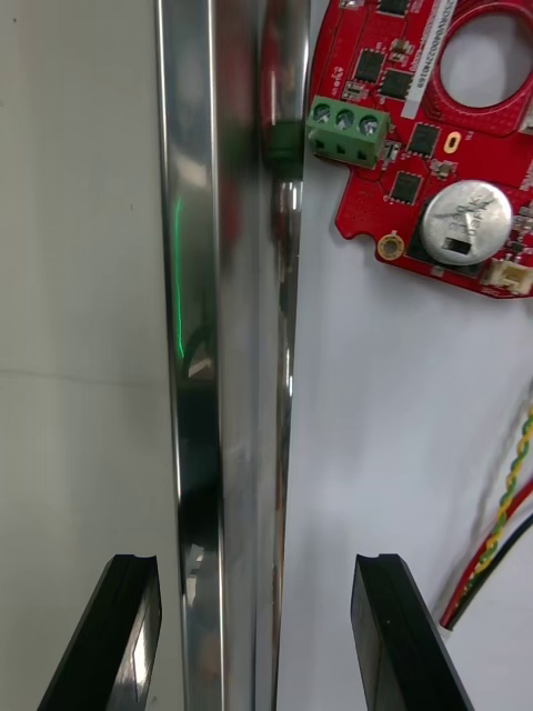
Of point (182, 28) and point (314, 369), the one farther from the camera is point (314, 369).
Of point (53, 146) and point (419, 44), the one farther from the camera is point (53, 146).
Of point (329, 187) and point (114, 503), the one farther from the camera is point (114, 503).
